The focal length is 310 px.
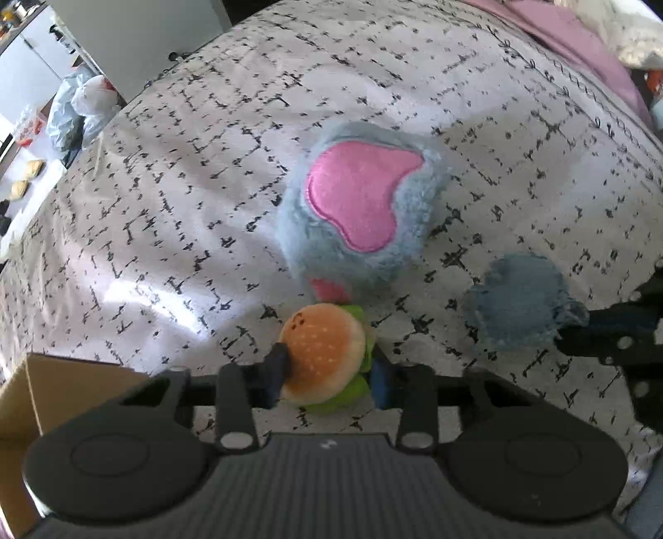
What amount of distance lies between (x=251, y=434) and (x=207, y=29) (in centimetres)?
146.2

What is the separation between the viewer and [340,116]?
8.56 inches

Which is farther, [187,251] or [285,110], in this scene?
[285,110]

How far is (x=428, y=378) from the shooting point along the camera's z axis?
0.089m

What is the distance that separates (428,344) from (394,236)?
0.226 feet

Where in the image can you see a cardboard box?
(49,398)

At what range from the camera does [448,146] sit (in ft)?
0.646

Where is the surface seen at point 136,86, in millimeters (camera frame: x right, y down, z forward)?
(-781, -785, 904)

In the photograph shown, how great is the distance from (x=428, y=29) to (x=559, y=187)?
7.97 inches

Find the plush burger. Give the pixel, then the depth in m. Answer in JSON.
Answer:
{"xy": [323, 358], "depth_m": 0.133}

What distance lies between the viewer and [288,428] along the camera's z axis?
15.4 cm

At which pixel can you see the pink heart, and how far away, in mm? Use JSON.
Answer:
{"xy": [358, 207], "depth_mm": 125}

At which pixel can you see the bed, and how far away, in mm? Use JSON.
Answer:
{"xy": [174, 199], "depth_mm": 219}

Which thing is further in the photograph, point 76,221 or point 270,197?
point 76,221

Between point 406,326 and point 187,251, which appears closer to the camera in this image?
point 406,326

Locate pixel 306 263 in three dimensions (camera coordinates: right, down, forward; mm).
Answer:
(-10, -7, 145)

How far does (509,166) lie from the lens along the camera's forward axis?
0.608 feet

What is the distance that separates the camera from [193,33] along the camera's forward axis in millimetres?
893

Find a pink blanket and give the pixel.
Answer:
(580, 49)

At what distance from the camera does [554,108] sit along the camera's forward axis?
185 millimetres

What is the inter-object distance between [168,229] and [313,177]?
14.3cm

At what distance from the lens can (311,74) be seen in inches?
9.20
